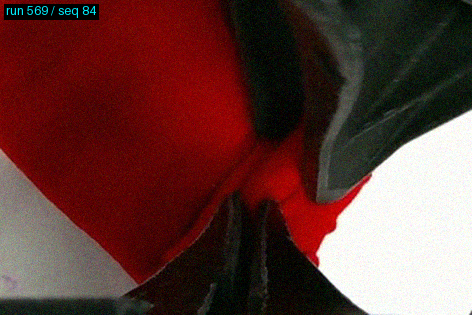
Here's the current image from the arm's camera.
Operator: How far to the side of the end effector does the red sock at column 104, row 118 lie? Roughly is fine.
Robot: left by 0.04 metres
